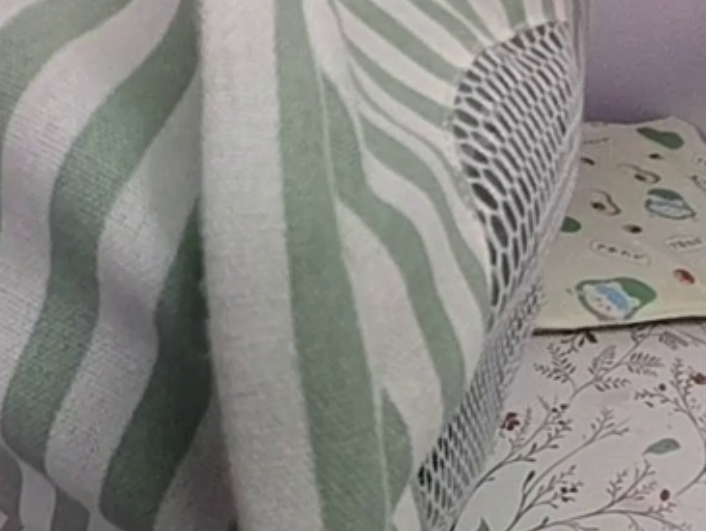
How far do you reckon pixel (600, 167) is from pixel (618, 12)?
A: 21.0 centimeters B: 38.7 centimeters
A: 21.0 centimeters
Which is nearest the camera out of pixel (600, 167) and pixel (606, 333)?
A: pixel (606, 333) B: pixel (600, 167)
A: pixel (606, 333)
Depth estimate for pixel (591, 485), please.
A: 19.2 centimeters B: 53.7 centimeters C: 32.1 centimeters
C: 32.1 centimeters
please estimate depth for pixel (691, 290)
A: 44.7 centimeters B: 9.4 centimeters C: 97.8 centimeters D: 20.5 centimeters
A: 44.7 centimeters
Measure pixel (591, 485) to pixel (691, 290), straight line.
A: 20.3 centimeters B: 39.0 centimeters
A: 20.3 centimeters
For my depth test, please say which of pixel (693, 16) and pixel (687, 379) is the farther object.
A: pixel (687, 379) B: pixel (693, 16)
B: pixel (693, 16)
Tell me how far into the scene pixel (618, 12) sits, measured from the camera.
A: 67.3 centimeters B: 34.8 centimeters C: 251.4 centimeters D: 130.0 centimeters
A: 67.3 centimeters
